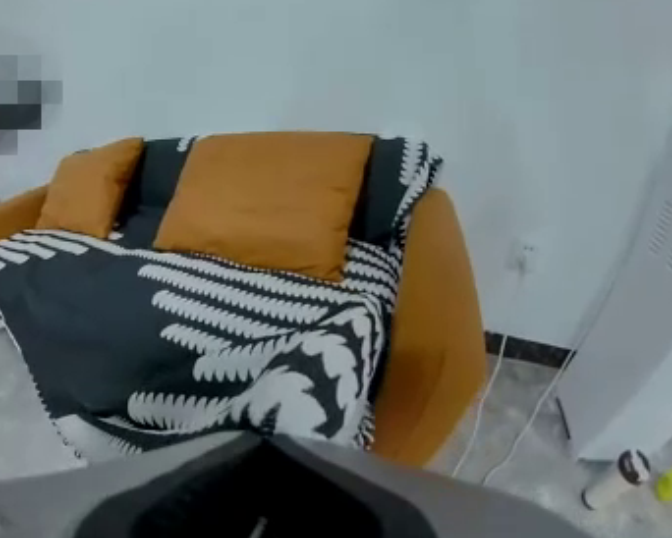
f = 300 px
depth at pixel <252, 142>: 729 millimeters
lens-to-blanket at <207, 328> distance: 474 millimeters
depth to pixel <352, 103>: 758 millimeters
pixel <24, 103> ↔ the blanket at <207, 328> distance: 1679 millimeters
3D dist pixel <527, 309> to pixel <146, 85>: 1487 millimeters
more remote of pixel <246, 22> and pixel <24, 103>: Pixel <24, 103>
